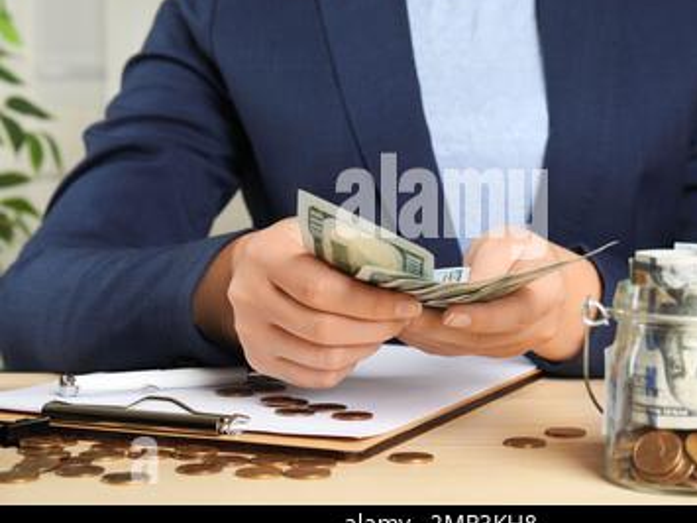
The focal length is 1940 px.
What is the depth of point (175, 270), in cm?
117.7
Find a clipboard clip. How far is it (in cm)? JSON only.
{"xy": [144, 417], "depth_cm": 98.3}
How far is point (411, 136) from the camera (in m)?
1.386
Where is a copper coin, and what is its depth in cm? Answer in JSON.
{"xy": [658, 453], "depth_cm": 88.6}
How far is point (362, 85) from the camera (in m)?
1.396
